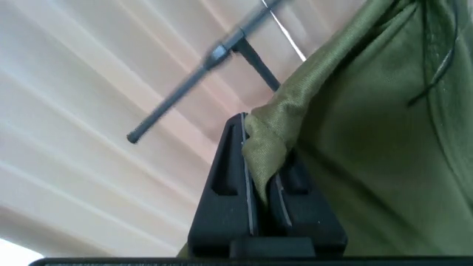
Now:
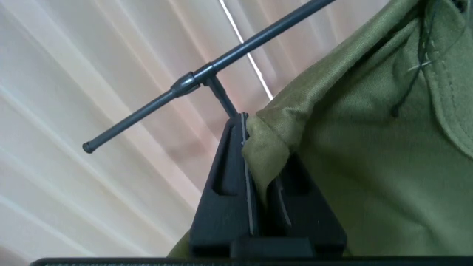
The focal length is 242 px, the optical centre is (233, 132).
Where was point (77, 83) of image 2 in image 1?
[109, 79]
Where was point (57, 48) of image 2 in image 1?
[85, 47]
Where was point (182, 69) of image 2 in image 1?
[207, 46]
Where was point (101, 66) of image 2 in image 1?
[128, 57]
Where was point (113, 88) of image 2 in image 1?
[143, 77]
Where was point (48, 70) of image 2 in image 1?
[81, 71]
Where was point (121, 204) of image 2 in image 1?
[169, 191]
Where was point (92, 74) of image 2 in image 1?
[122, 67]
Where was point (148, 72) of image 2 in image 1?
[174, 55]
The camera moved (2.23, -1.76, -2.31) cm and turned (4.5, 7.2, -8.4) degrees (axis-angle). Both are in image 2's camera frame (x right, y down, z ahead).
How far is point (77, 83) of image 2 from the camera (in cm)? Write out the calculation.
In image 1: (109, 79)
Lens distortion: small
Without the rotation = (109, 79) rotated by (-4.5, -7.2, 8.4) degrees = (79, 75)
Parallax in y = 75 - 83 = -8 px, too small to triangulate
Depth by eye: about 68.1 cm
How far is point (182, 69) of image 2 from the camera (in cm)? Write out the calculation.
In image 1: (207, 46)
Lens distortion: small
Without the rotation = (207, 46) rotated by (-4.5, -7.2, 8.4) degrees = (188, 60)
Parallax in y = 60 - 69 = -9 px, too small to triangulate
Depth by eye: about 66.3 cm
